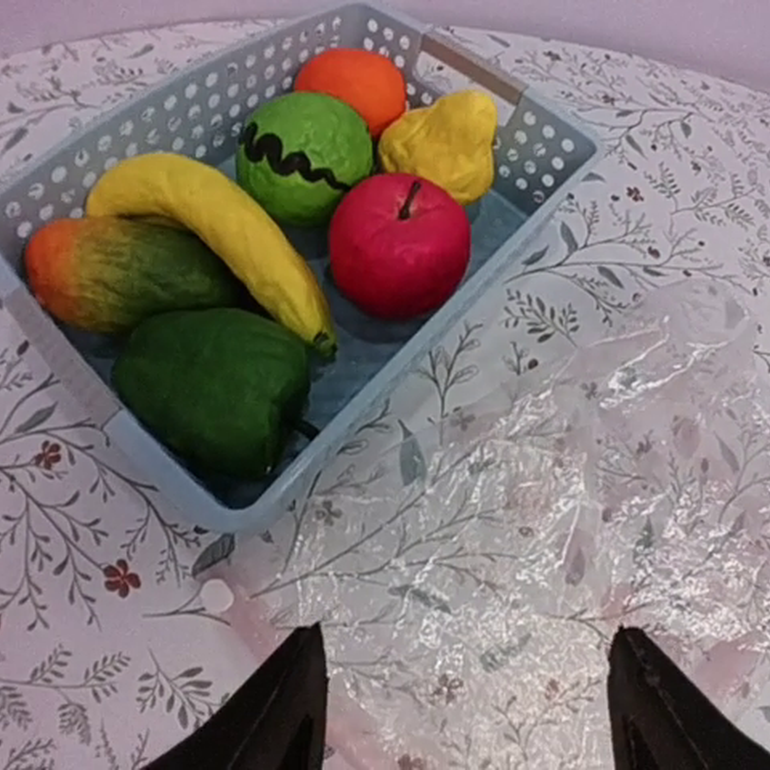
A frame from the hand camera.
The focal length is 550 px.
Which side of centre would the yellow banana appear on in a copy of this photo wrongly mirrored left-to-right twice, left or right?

Left

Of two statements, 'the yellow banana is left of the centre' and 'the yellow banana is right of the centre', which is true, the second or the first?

The first

